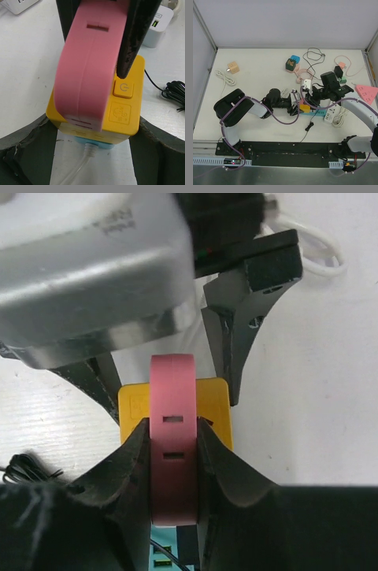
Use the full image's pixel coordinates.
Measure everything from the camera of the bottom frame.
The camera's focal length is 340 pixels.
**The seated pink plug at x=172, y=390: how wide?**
0.015 m.

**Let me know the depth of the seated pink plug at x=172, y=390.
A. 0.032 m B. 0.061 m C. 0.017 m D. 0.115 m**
D.

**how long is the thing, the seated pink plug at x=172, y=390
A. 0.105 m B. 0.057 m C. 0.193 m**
B.

